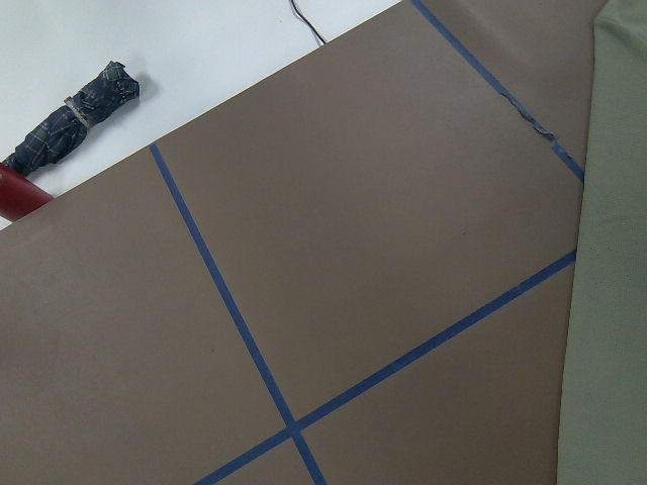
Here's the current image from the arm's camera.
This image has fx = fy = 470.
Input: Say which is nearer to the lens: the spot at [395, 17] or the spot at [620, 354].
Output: spot at [620, 354]
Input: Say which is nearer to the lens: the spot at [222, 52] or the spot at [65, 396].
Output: spot at [65, 396]
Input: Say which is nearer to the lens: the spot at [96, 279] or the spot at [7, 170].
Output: spot at [96, 279]
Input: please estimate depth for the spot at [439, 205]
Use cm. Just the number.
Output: 52.6
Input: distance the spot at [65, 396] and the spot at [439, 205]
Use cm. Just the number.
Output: 46.4
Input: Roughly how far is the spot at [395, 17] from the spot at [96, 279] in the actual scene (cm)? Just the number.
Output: 50.7
